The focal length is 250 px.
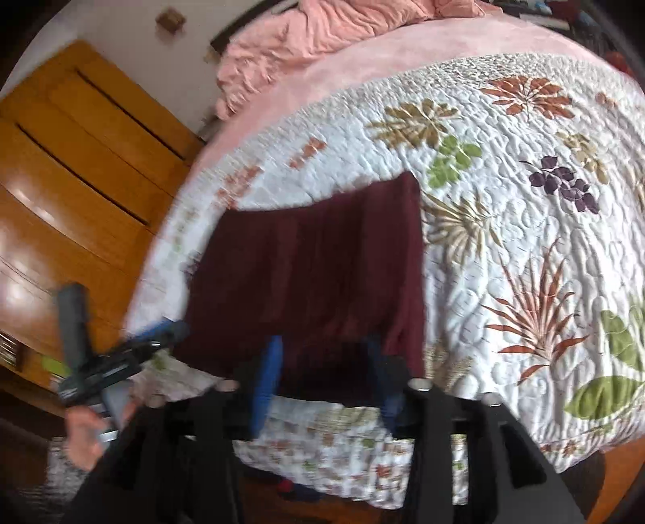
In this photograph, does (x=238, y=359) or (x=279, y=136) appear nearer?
(x=238, y=359)

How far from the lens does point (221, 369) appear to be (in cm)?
20.2

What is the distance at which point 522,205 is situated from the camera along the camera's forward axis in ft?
0.551

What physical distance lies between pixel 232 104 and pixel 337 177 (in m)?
1.191

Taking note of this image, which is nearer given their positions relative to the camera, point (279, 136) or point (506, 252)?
point (506, 252)

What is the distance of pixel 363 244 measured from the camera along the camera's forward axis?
176 mm

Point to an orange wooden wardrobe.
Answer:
[72,169]

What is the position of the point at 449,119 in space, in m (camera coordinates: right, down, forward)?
(0.176, -0.215, 0.260)

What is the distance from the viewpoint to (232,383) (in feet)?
0.263

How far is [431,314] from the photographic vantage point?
18.3 centimetres

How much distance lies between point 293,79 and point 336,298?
3.572 ft

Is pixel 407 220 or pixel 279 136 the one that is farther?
pixel 279 136

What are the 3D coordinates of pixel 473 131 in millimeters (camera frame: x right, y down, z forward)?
(192, -181, 231)

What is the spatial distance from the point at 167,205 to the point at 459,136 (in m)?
2.113

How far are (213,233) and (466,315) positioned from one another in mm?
311

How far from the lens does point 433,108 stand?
28.4cm

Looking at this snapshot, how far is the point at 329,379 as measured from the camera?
141 millimetres

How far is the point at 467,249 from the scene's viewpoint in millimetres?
184
